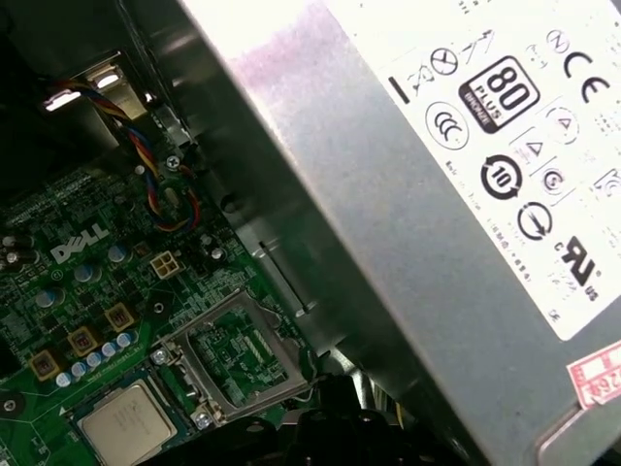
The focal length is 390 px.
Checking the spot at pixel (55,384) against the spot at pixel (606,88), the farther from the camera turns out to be the spot at pixel (55,384).
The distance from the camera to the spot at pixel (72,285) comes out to 17.9 cm.
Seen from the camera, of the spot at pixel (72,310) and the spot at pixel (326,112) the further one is the spot at pixel (72,310).
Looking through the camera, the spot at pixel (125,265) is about 18.3 cm away.
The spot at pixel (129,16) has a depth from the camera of 11.6 cm.
